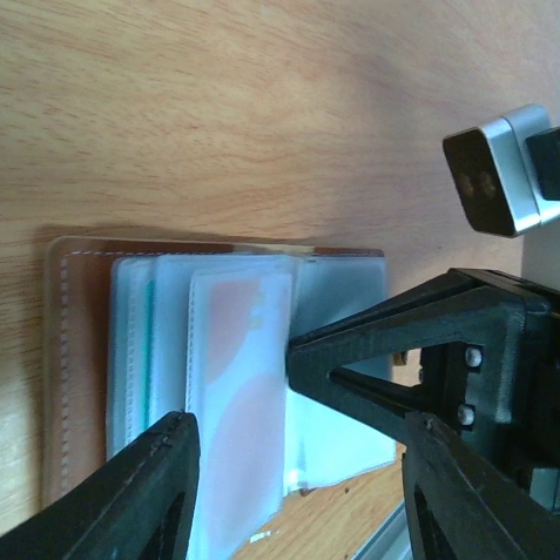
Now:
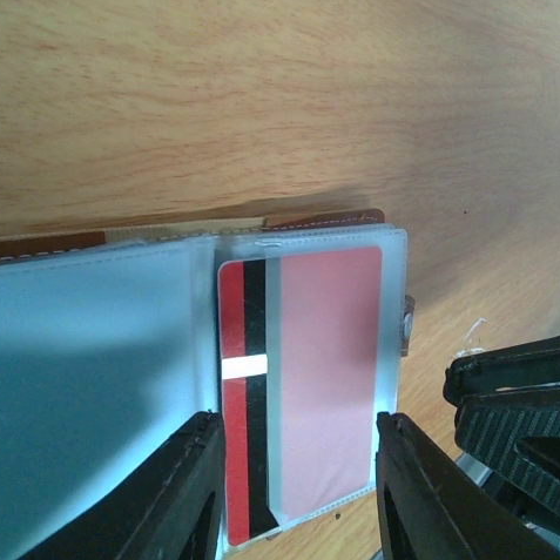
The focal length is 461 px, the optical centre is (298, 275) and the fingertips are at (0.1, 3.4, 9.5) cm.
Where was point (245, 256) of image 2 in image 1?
[301, 271]
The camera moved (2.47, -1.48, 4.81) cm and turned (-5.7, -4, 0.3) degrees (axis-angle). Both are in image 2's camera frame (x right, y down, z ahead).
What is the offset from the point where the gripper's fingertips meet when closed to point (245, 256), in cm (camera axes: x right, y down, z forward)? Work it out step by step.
In image 1: (301, 271)
Lens distortion: small
Without the rotation = (301, 271) rotated by (5.7, 4, -0.3) degrees = (333, 225)
Parallax in x = 333 − 245 = 88 px
Pixels from centre = 333 − 298 = 35 px
Depth = (focal length × move right − pixels from centre × move ahead) / parallax = (461 × 2.47 − 35 × 4.81) / 88 = (1138.67 − 168.35) / 88 = 970.32 / 88 = 11.0 cm
Right of the camera = (x − centre x) × depth / focal length = (245 − 298) × 11.0 / 461 = -1.3 cm
Down from the camera = (y − centre y) × depth / focal length = (256 − 275) × 11.0 / 461 = -0.5 cm
Offset = (right, down, depth) − fingertips = (-1.3, -0.5, 11.0) − (0.1, 3.4, 9.5) = (-1.4, -3.9, 1.5) cm
Would the fingertips close on that exact spot? no
